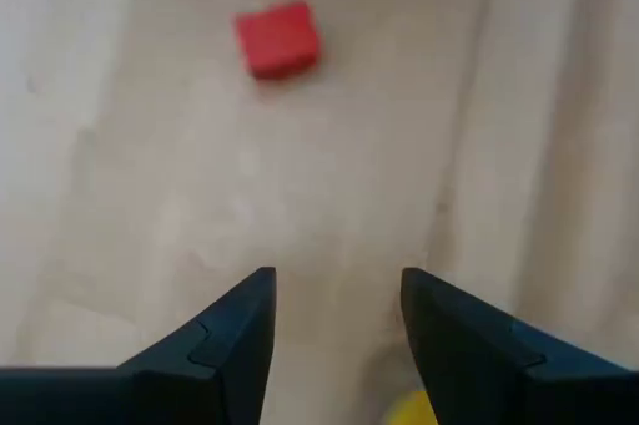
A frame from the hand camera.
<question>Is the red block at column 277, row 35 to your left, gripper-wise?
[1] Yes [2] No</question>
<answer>1</answer>
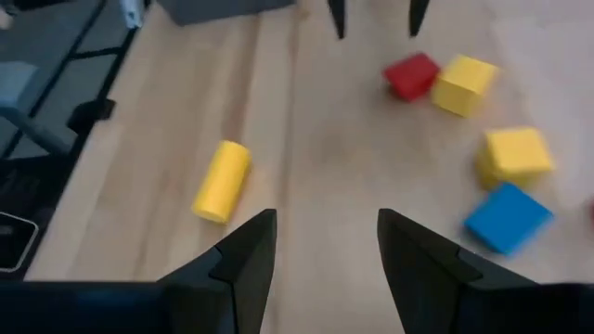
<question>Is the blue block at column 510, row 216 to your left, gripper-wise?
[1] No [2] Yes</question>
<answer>1</answer>
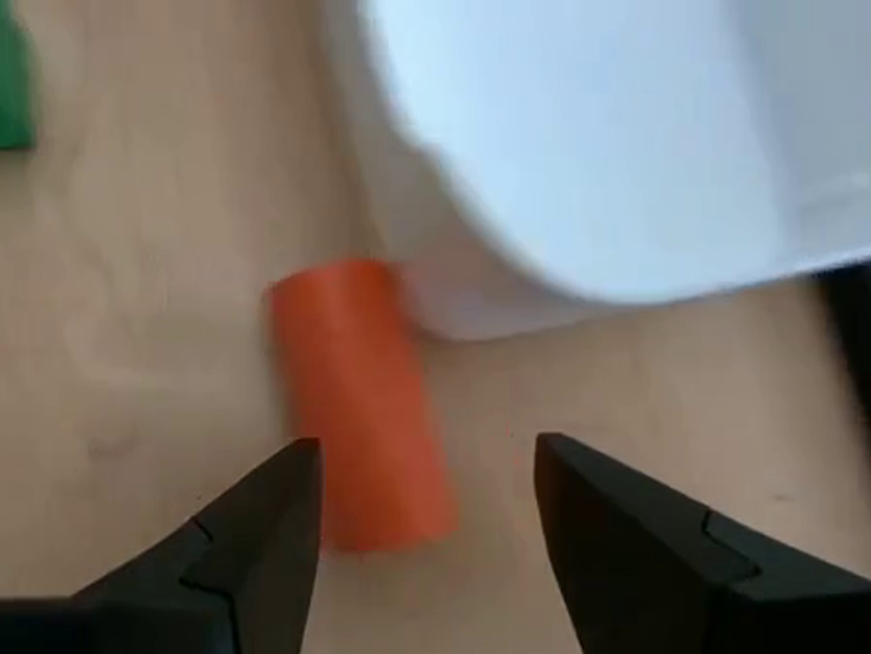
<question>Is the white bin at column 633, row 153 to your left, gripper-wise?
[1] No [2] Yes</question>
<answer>1</answer>
